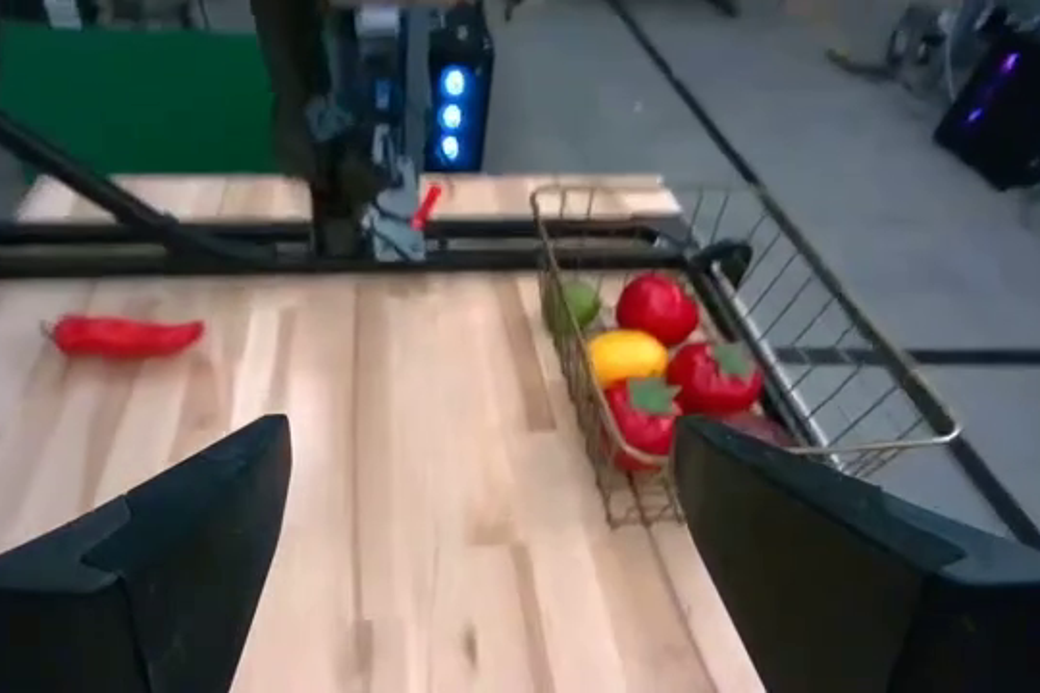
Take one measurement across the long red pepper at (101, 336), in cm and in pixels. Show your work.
Actual size ≈ 12.6 cm
Opposite edges: (44, 334), (198, 341)
Size in pixels = √((198 − 44)² + (341 − 334)²) = 154 px
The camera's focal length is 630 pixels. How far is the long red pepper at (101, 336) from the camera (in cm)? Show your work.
Distance = focal length × actual size ÷ size in pixels = 630 × 12.6 ÷ 154 = 51.5 cm
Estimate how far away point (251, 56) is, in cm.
135.8
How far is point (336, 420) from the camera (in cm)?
50.8
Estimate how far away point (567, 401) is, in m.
0.54
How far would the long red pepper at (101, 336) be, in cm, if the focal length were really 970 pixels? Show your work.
Distance = focal length × actual size ÷ size in pixels = 970 × 12.6 ÷ 154 = 79.4 cm
